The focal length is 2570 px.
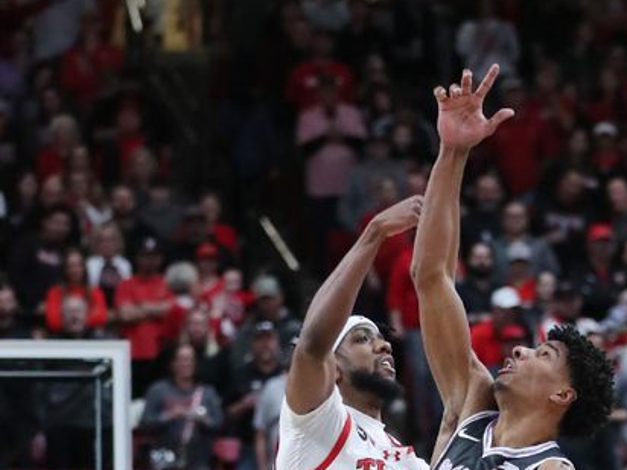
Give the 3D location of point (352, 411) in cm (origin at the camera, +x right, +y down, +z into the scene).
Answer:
(14, 64, 926)

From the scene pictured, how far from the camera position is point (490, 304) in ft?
59.4

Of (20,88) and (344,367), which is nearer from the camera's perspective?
(344,367)

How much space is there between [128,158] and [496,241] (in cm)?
332

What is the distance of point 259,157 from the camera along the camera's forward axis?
2159 centimetres

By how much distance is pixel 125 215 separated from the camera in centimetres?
1948

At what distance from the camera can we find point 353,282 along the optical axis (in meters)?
8.68

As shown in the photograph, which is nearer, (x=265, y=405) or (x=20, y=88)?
(x=265, y=405)

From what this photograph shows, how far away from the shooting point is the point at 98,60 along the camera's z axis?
2177 centimetres

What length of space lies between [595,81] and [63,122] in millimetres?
5059

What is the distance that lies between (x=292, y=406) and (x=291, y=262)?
12.2m

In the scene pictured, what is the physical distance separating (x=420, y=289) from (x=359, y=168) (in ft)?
38.0

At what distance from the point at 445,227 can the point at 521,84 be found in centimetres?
1363

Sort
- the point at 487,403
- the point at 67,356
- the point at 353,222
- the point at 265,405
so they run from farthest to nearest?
the point at 353,222
the point at 265,405
the point at 67,356
the point at 487,403

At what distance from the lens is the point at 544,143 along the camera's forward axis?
2110 cm

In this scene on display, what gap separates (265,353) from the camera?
695 inches

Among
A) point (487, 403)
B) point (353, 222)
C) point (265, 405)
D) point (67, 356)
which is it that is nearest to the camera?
point (487, 403)

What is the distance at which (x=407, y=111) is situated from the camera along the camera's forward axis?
68.6 feet

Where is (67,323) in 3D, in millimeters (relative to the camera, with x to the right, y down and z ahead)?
(-1656, 596, 17387)

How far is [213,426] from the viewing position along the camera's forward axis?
1739cm

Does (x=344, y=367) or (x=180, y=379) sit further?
(x=180, y=379)

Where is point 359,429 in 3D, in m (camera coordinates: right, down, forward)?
(0.17, 0.70, 9.21)

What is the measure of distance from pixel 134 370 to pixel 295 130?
401cm
